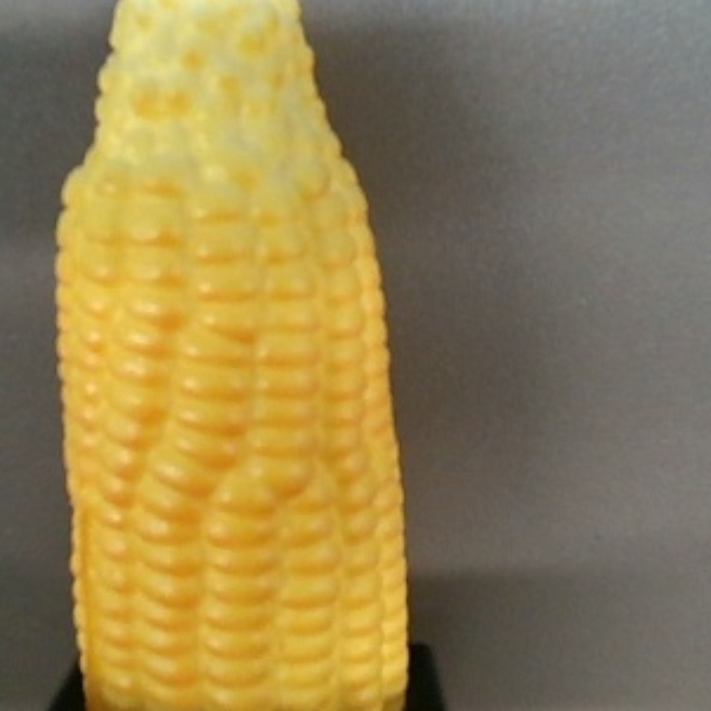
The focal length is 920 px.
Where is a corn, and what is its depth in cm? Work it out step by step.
Position in the image: (225, 364)
Edge pixels: (65, 400), (385, 378)
Size in pixels = sqrt((385 - 65)**2 + (400 - 378)**2) = 321 px
True size ~ 4.1 cm
Depth = focal length * true size / size in pixels = 920 * 4.1 / 321 = 11.8 cm
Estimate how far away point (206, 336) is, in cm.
10.7
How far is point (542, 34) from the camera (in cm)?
12.1
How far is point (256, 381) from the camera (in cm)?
10.8
